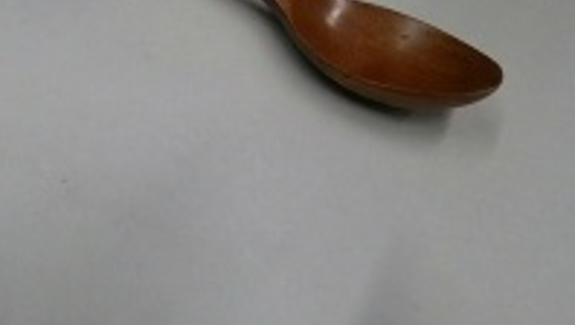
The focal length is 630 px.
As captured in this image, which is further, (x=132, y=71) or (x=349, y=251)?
(x=132, y=71)

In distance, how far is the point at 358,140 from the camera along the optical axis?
184 millimetres

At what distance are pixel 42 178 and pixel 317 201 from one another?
70mm

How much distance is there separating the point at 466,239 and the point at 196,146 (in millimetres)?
75

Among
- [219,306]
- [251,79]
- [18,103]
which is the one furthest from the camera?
[251,79]

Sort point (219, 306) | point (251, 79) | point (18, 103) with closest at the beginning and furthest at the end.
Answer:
point (219, 306) < point (18, 103) < point (251, 79)

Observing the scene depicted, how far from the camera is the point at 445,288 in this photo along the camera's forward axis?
0.517 ft

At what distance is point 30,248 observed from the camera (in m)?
0.138

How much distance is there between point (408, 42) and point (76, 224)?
115 mm

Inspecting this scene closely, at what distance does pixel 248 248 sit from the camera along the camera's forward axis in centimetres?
15.2

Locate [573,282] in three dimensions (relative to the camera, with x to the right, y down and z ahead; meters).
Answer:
(0.072, 0.031, 0.168)

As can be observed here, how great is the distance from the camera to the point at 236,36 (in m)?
0.202

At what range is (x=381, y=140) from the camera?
0.611 ft

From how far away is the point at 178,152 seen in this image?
0.545 feet

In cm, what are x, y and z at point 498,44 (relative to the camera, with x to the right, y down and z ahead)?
(7.2, -4.0, 22.9)

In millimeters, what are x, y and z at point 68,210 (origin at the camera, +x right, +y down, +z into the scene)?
(-53, 12, 147)

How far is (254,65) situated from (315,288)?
0.077 meters

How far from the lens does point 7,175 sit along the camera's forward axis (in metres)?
0.149

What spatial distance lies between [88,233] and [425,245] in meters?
0.084

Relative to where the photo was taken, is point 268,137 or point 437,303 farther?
point 268,137

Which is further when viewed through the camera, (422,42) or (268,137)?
(422,42)

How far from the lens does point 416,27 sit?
0.203m

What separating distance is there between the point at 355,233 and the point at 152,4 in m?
0.101
